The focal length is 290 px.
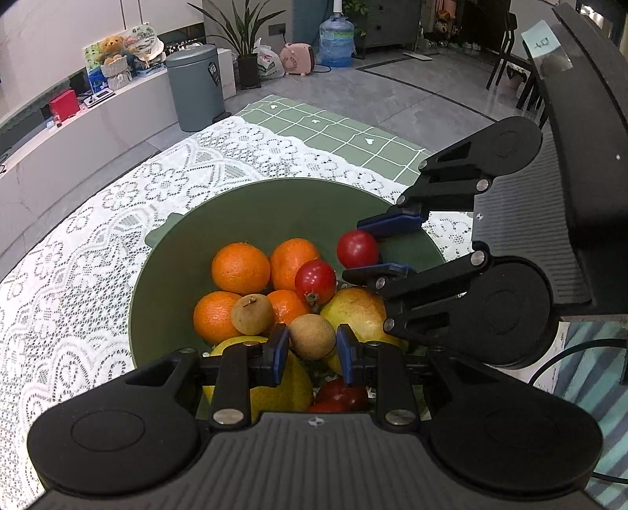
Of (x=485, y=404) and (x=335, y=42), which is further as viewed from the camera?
(x=335, y=42)

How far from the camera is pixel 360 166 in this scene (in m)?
0.366

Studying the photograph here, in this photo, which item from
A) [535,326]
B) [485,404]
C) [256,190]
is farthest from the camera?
[256,190]

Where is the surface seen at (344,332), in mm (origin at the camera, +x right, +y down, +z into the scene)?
(13, 32, 133)

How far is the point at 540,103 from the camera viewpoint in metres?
1.827

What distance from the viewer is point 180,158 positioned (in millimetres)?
382

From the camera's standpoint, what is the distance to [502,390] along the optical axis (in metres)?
0.062

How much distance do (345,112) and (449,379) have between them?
5.017 feet

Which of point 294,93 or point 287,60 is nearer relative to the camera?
point 294,93

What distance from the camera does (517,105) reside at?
1.814 metres

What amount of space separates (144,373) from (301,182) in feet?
0.581

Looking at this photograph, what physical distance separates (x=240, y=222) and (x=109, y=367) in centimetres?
17.6

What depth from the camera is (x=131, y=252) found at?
27.5 cm

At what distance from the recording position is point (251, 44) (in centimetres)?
139.3

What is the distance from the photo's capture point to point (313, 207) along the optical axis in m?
0.229

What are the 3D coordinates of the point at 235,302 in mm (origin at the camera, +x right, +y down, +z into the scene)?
(-55, 28, 196)

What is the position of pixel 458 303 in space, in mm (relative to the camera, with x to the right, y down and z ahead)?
(61, 18, 114)

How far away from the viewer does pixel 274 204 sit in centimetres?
22.5

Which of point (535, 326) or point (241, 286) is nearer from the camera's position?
point (535, 326)

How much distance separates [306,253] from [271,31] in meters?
2.222

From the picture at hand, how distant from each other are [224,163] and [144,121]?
3.959ft

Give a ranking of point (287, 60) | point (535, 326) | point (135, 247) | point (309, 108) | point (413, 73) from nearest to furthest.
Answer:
point (535, 326)
point (135, 247)
point (309, 108)
point (287, 60)
point (413, 73)

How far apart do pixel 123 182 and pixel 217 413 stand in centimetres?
41.9
